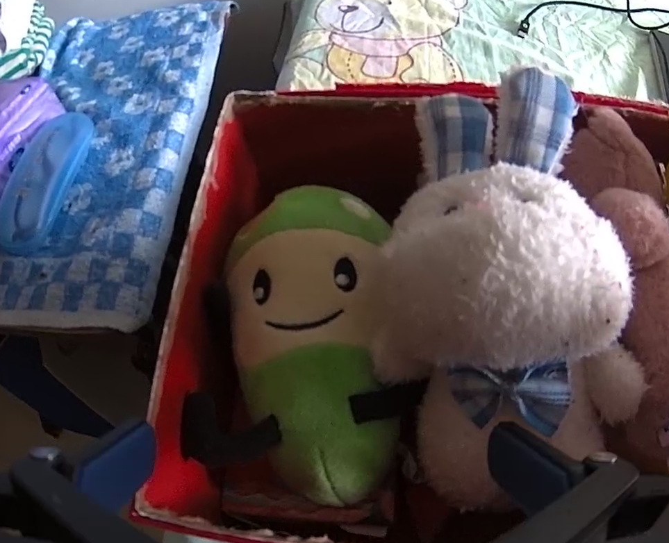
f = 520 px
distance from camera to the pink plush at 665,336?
The camera is separated from the pink plush at 665,336 by 5.7 inches.

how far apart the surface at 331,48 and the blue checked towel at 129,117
The straight-line distance between the surface at 331,48 and the blue checked towel at 129,117 is 7.8 inches.

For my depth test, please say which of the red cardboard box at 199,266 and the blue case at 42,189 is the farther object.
Comparing the blue case at 42,189 and the red cardboard box at 199,266, the more distant object is the blue case.

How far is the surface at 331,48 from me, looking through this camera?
The surface at 331,48 appears at a camera distance of 17.5 inches.

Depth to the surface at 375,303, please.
The surface at 375,303 appears at a camera distance of 7.5 inches.

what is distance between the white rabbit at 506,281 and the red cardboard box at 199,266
Measured point to point, the white rabbit at 506,281 and the red cardboard box at 199,266 are 4.6 inches apart.

